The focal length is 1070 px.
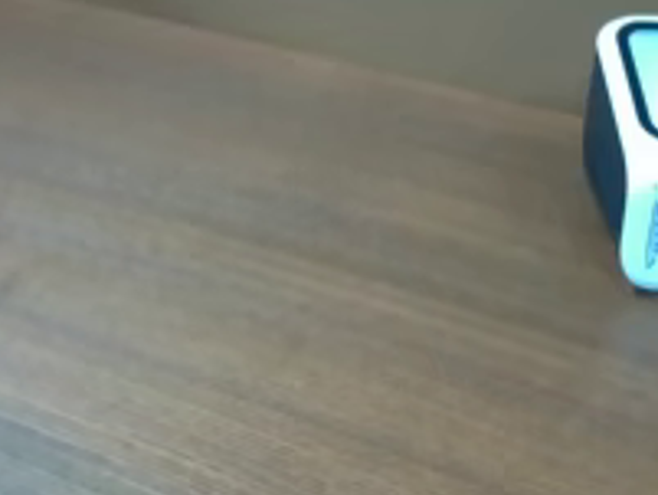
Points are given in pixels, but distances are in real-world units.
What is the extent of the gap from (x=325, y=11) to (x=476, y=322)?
1.043 ft

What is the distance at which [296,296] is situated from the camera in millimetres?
461

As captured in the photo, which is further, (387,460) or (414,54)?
(414,54)

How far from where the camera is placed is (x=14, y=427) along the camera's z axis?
0.384 metres

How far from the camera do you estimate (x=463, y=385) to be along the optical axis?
40.9cm

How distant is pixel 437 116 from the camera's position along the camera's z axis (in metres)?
0.632

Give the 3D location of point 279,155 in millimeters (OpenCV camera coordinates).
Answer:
(-25, -48, 580)

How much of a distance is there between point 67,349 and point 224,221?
118 millimetres

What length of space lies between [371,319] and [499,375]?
0.202 ft

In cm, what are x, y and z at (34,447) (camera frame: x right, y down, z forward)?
(-10.3, 7.1, 37.6)

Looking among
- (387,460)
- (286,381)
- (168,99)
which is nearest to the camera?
(387,460)

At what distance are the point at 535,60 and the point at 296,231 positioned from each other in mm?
216

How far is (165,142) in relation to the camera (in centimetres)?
59.3

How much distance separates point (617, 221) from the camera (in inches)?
18.72

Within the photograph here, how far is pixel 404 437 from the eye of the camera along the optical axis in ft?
1.251

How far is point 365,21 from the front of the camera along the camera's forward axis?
68.8cm

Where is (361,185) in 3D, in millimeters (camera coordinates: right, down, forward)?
(18, -31, 555)

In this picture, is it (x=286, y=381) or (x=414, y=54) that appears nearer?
(x=286, y=381)

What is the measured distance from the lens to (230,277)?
1.562 ft

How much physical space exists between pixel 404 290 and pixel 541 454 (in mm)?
116

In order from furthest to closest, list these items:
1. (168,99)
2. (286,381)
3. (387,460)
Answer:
(168,99) > (286,381) > (387,460)

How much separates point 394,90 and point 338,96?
3.7cm
